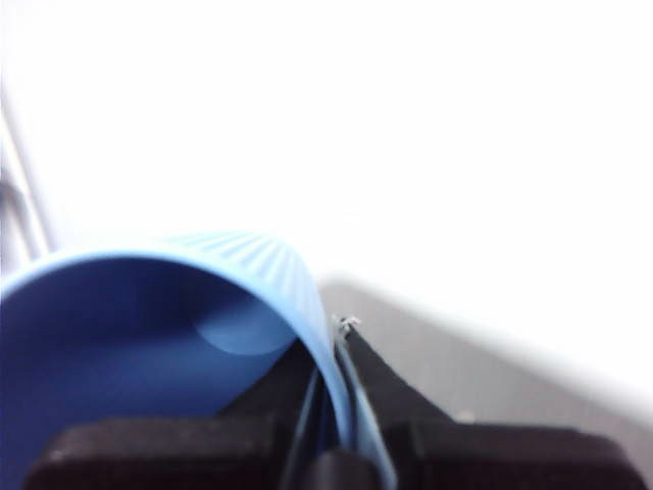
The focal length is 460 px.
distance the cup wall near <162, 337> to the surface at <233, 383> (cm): 3.4
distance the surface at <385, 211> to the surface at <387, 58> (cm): 23.7
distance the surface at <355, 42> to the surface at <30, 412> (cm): 69.2
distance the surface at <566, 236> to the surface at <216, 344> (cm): 60.0
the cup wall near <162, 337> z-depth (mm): 184
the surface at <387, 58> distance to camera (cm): 69.0
